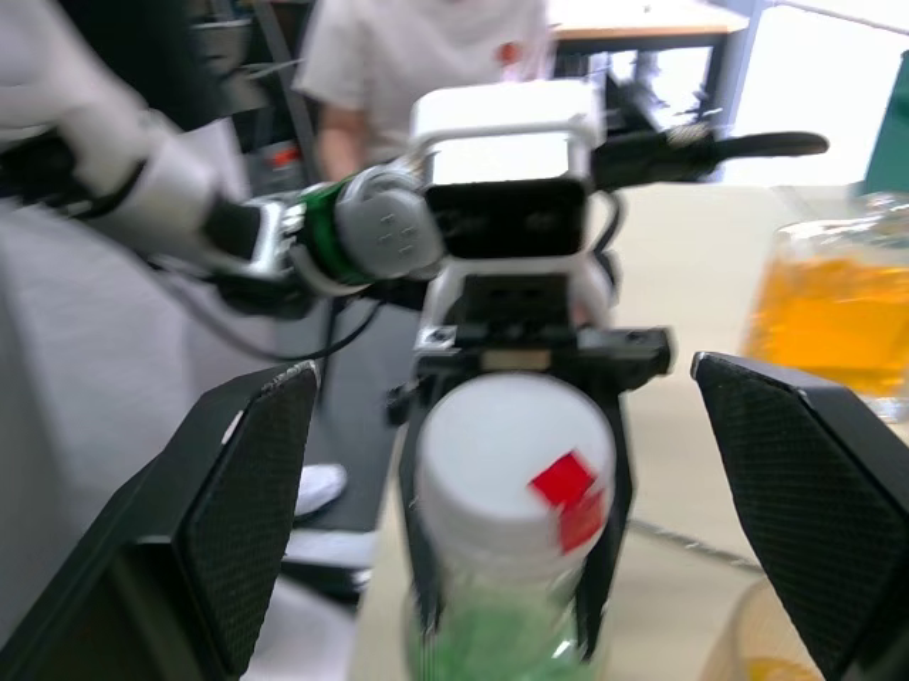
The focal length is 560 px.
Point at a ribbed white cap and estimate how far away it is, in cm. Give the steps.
Location: (503, 426)
Opposite edges: (515, 373), (515, 579)
Size in pixels = 579 - 373 = 206 px
Real size: about 3.7 cm
Distance from the camera = focal length * real size / size in pixels = 560 * 3.7 / 206 = 10.1 cm
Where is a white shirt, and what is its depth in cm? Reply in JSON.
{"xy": [374, 53], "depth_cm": 92.0}
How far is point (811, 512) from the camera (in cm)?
7.0
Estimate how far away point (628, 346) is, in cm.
15.9
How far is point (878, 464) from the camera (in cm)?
6.2
